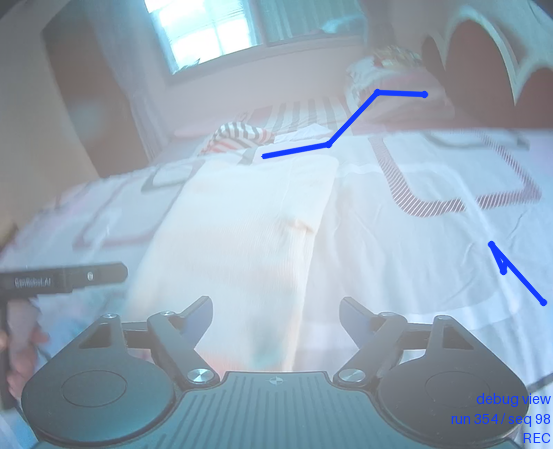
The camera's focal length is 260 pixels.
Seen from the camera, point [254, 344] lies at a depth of 180 mm.
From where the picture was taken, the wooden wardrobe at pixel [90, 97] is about 1617 mm away.
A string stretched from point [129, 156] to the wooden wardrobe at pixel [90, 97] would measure 739 mm.
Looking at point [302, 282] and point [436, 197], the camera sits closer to point [302, 282].
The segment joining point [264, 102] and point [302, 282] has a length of 1844 mm.
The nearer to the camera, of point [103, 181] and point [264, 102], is point [103, 181].
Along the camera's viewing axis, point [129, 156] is 2022 mm out.
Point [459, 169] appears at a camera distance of 284 mm.
